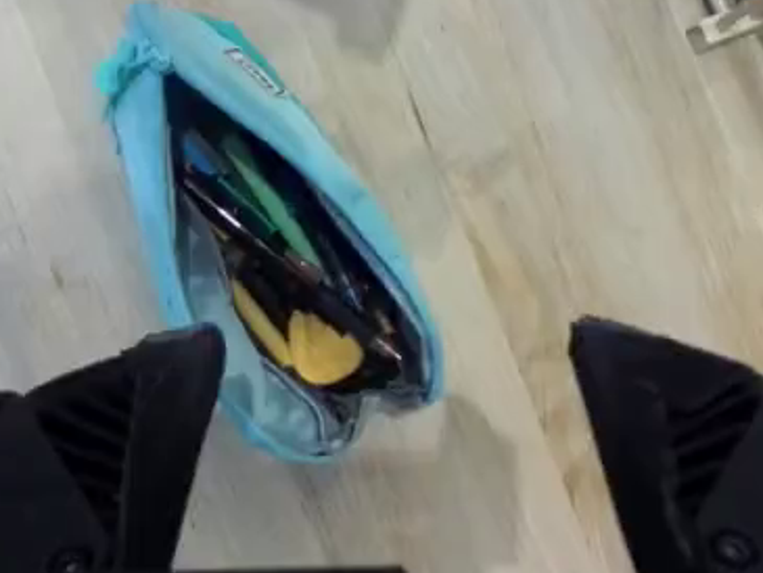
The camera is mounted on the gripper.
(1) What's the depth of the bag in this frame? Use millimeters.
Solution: 314 mm
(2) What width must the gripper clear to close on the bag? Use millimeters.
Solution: 98 mm
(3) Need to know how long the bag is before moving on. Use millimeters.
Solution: 207 mm
